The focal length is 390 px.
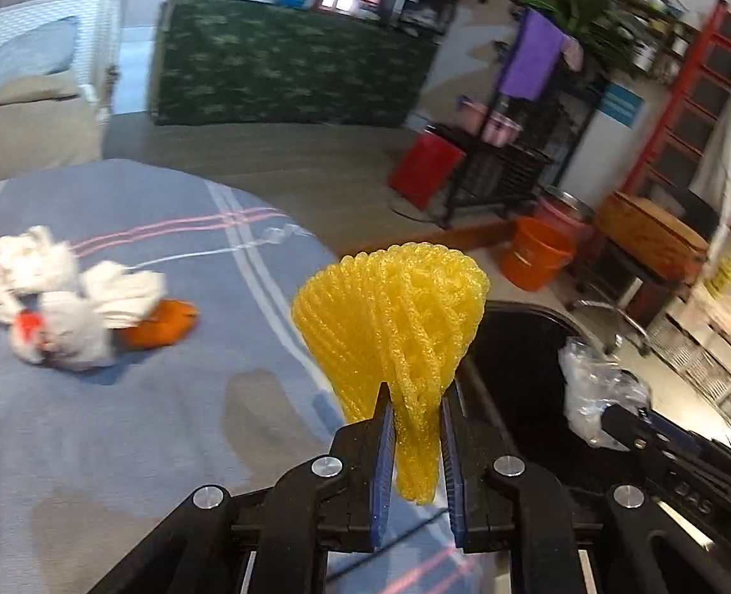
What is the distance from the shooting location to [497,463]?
71 millimetres

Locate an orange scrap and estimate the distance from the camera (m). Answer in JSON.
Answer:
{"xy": [161, 325], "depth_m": 0.239}

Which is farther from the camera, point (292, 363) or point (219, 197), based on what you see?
point (219, 197)

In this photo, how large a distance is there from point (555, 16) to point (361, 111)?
140.5cm

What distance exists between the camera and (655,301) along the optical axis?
1552mm

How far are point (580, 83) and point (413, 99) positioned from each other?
1453 millimetres

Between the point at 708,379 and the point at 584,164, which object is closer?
the point at 708,379

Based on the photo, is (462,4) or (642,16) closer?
(642,16)

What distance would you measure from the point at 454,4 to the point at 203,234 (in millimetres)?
2920

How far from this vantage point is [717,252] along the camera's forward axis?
1.29m

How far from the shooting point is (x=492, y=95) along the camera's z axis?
120.9 centimetres

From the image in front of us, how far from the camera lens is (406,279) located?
0.12m

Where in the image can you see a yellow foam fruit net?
(396,325)

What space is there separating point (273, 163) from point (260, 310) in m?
1.56

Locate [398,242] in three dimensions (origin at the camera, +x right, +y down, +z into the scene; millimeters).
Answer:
(118, -198, 1418)

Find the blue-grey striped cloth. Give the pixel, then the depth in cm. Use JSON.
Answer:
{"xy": [101, 439], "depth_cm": 17.7}

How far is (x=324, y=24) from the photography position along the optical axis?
6.163ft

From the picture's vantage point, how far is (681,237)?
1098 millimetres

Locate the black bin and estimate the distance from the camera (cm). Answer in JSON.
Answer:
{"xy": [519, 351], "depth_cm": 47.9}

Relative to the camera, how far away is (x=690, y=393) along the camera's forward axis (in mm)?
1350

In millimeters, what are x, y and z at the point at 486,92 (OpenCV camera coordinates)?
(771, -1380, 2265)
